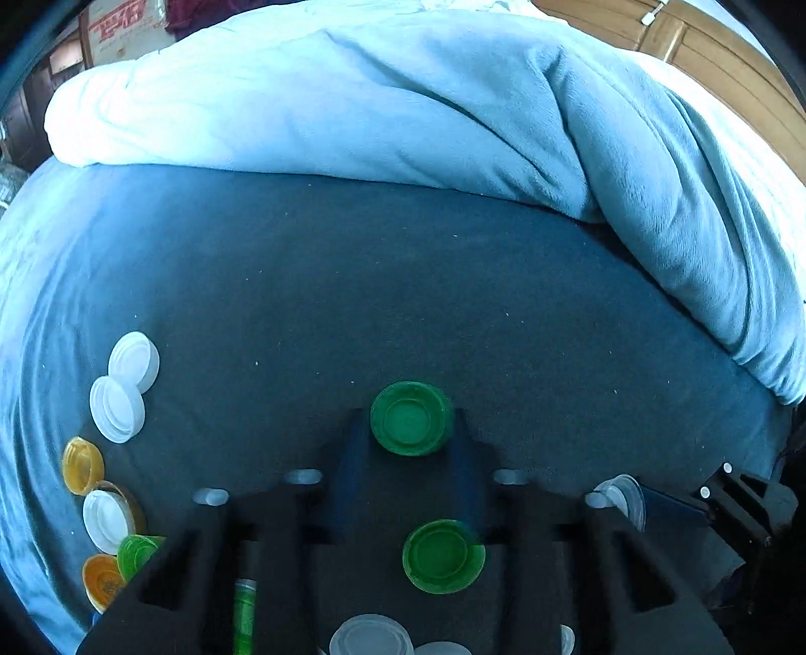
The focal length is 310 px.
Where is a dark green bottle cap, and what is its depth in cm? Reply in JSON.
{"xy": [411, 418], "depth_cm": 11.8}
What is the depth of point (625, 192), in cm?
14.2
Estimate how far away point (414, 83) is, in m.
0.181
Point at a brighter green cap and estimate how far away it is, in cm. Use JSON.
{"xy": [444, 555], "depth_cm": 9.5}
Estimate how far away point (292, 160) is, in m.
0.208
